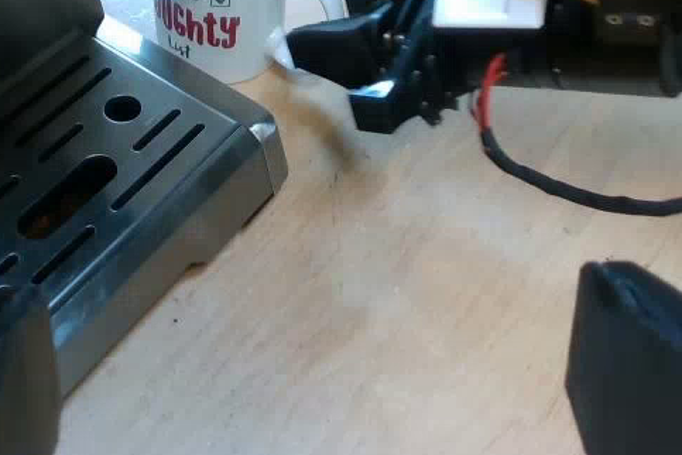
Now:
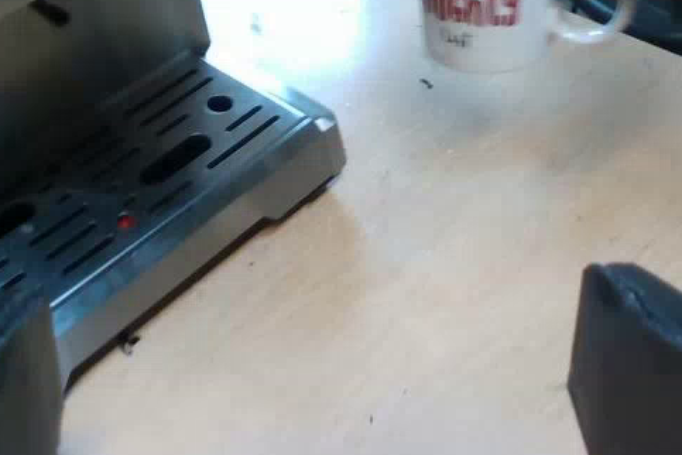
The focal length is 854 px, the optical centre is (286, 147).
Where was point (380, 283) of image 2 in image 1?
[341, 337]
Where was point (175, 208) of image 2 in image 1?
[74, 272]
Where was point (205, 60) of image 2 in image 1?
[98, 40]
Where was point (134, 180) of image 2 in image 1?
[13, 231]
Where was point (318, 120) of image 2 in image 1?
[253, 128]
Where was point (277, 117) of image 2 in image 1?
[201, 127]
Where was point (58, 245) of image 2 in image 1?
out of view
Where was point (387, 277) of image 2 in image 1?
[349, 328]
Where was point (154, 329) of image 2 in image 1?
hidden
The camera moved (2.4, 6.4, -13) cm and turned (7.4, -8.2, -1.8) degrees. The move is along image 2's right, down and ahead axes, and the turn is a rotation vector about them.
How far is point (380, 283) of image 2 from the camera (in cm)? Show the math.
Match in image 1: (341, 337)
Lens distortion: small
With the camera's turn undone = (341, 337) rotated by (-7.4, 8.2, 1.8) degrees = (462, 466)
Parallax in y = 466 − 283 = 183 px
Pixels from centre = 466 − 147 = 319 px
Depth = (focal length × move down − pixels from centre × move ahead) / parallax = (854 × 6.4 − 319 × (-13)) / 183 = (5465.6 − (-4147)) / 183 = 9612.6 / 183 = 52.5 cm
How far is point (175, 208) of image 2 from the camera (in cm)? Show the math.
Match in image 1: (74, 272)
Lens distortion: small
With the camera's turn undone = (74, 272) rotated by (-7.4, 8.2, 1.8) degrees = (191, 378)
Parallax in y = 378 − 208 = 170 px
Pixels from centre = 378 − 147 = 231 px
Depth = (focal length × move down − pixels from centre × move ahead) / parallax = (854 × 6.4 − 231 × (-13)) / 170 = (5465.6 − (-3003)) / 170 = 8468.6 / 170 = 49.8 cm
